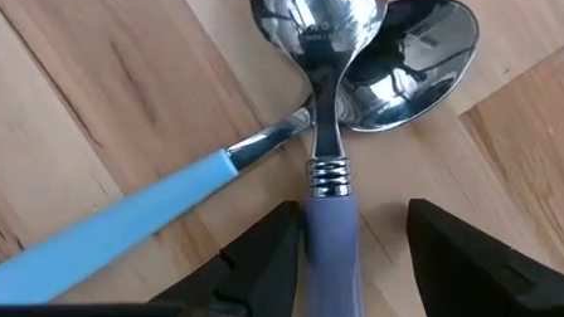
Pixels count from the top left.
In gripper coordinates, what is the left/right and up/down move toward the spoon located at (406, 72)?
Right by 12 mm; up by 37 mm.
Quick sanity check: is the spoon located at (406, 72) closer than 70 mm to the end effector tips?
Yes.
